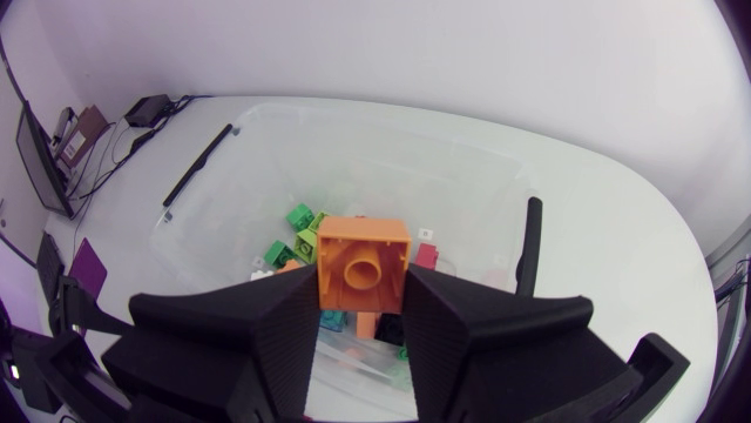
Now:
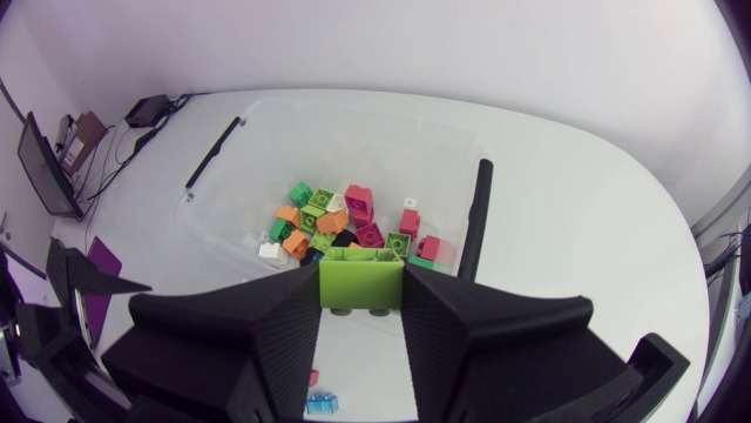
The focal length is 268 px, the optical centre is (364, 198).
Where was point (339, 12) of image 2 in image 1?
[355, 14]
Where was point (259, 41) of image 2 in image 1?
[266, 43]
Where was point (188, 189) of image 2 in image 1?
[165, 208]
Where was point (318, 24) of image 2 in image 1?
[331, 26]
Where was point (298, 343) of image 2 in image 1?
on the gripper
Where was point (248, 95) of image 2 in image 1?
[251, 101]
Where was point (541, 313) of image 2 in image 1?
on the gripper
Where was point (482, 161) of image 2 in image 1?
[531, 199]
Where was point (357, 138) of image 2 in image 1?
[371, 157]
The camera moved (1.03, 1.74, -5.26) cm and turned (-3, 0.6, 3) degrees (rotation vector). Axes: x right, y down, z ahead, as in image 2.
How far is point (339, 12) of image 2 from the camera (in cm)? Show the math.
Same point in image 1: (355, 14)
Lens distortion: too large to triangulate
Depth ≈ 42.7 cm
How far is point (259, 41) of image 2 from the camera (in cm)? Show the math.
Same point in image 1: (266, 43)
Lens distortion: too large to triangulate
Depth ≈ 52.1 cm
